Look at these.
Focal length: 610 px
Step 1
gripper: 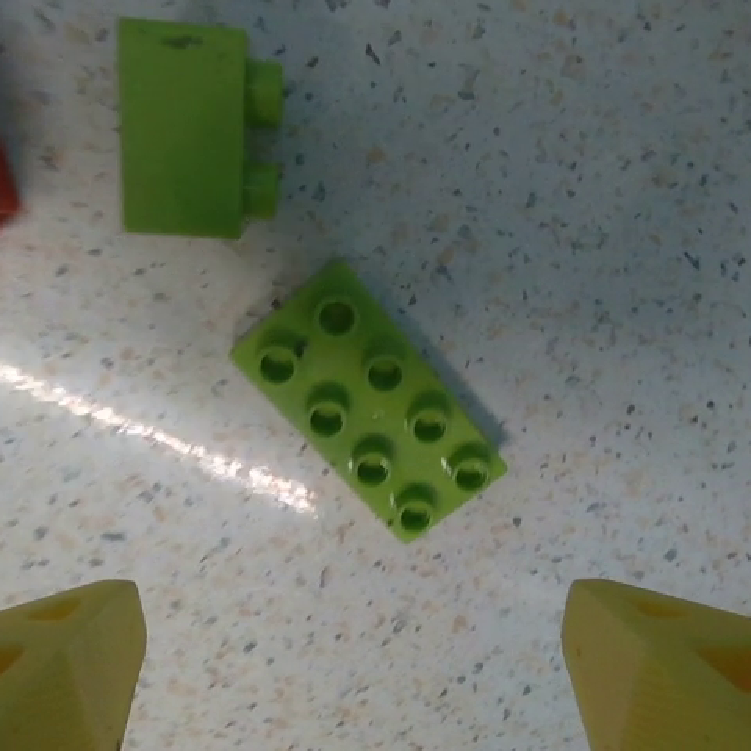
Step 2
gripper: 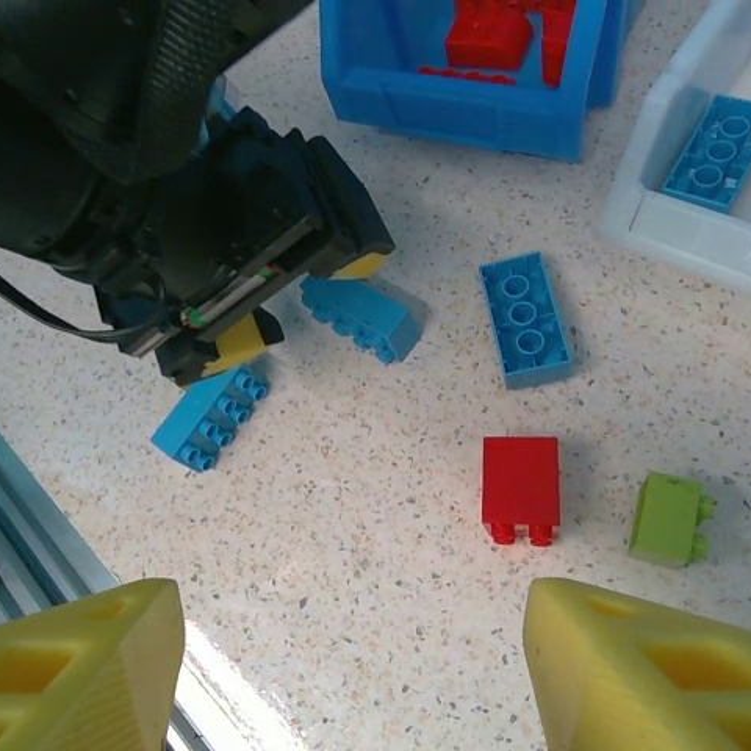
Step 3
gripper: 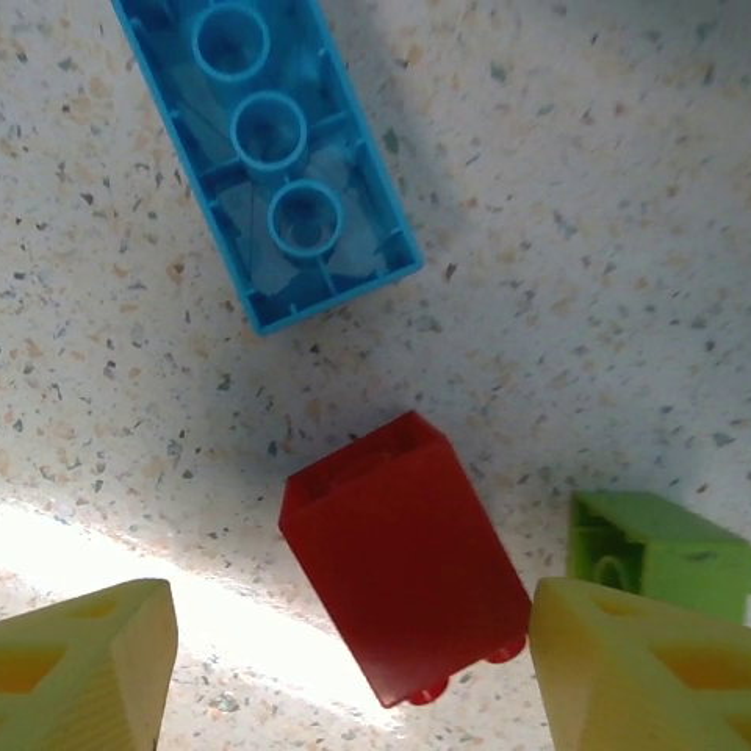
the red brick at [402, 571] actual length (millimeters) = 46
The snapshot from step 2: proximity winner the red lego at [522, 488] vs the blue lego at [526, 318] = red lego
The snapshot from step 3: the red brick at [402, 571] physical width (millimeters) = 31
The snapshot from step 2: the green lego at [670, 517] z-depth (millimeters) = 237
